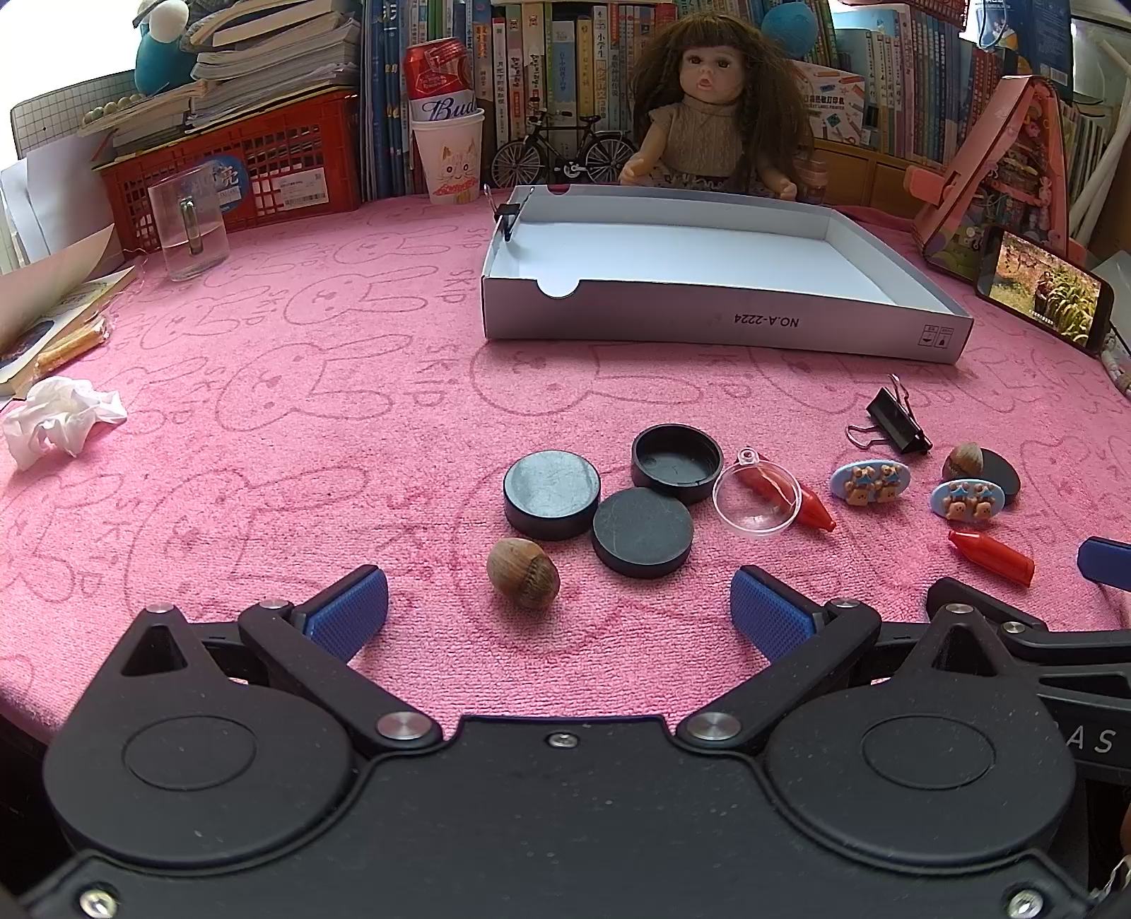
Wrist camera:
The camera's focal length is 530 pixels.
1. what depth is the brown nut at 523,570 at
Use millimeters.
The brown nut at 523,570 sits about 147 mm away.
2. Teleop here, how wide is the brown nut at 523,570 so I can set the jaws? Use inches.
I'd say 0.9 in.
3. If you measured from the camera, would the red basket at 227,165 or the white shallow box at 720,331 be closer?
Pretty sure it's the white shallow box.
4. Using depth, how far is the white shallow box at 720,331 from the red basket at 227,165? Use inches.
Estimated: 23.7 in.
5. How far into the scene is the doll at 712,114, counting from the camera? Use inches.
Its depth is about 17.5 in.
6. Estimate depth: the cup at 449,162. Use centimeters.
About 47.9 cm from the camera.
